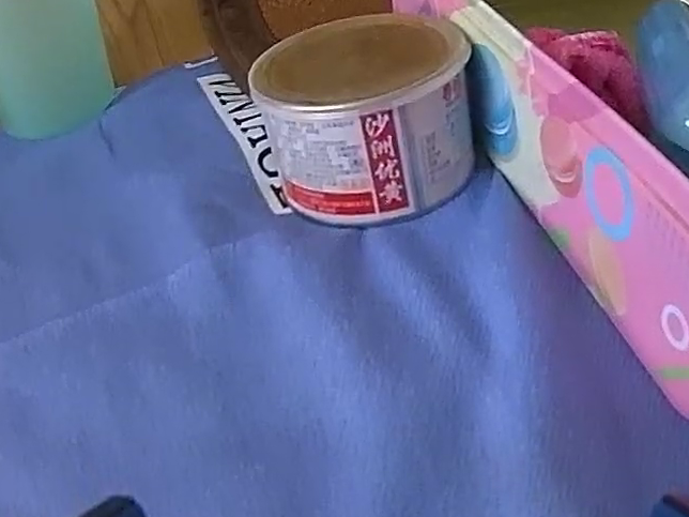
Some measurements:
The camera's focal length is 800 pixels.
1. Find the true width of the can at pixel x=363, y=102. I need it in cm.
Around 7.3 cm across.
2. Find the depth of the can at pixel x=363, y=102. I need it in cm.
It's 26.5 cm away.
3. how far is it the green mug at pixel x=24, y=4 to the can at pixel x=363, y=102
I need it in cm.
About 22.9 cm.
